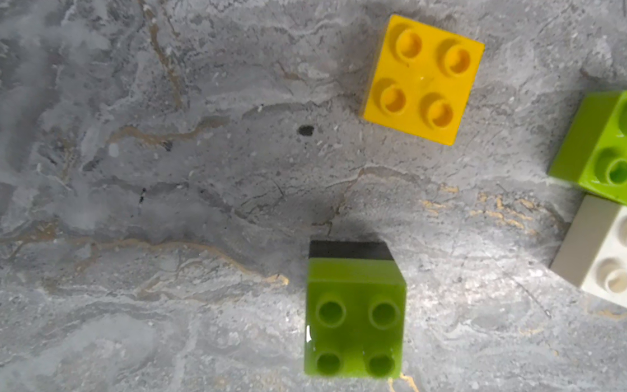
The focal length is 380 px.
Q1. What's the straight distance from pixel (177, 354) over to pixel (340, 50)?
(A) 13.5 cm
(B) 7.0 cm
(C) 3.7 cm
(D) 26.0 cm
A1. (A) 13.5 cm

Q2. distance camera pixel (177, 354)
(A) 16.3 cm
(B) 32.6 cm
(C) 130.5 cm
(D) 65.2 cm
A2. (A) 16.3 cm

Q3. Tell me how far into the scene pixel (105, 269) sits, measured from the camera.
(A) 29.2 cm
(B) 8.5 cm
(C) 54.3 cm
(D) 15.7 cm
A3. (D) 15.7 cm

